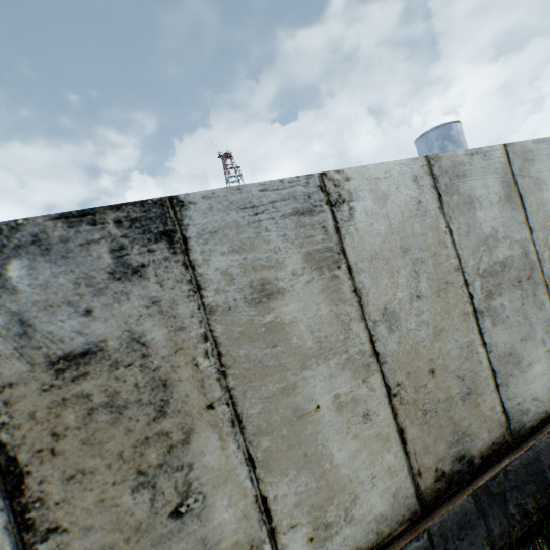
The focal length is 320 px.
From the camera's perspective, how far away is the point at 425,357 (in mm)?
2788

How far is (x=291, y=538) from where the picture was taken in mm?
2173

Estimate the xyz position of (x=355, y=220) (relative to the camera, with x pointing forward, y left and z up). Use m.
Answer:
(2.73, -0.68, 0.45)

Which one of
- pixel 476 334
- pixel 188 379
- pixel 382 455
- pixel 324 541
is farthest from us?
pixel 476 334

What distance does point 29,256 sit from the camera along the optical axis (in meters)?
1.91

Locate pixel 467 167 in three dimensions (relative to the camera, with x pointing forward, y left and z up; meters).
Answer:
(3.30, -1.98, 1.09)

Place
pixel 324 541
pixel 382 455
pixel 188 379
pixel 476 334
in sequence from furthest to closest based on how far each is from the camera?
pixel 476 334 → pixel 382 455 → pixel 324 541 → pixel 188 379

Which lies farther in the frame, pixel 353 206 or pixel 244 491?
pixel 353 206

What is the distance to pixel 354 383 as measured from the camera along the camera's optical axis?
8.24 ft

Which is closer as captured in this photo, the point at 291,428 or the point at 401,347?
the point at 291,428

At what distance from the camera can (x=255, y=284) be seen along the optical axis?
2343 millimetres

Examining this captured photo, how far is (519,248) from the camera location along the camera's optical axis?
11.2 feet

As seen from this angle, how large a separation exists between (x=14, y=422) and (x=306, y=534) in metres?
1.97

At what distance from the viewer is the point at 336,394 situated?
8.01 ft

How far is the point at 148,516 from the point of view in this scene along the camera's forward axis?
6.27ft

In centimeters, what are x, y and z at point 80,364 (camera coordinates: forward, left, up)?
(191, 113, -53)

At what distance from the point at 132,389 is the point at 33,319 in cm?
67

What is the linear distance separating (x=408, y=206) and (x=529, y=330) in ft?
6.32

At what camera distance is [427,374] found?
277 cm

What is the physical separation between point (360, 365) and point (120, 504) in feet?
6.00

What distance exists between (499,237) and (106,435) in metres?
3.87

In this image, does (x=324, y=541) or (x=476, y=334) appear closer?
(x=324, y=541)

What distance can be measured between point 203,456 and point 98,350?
0.93m
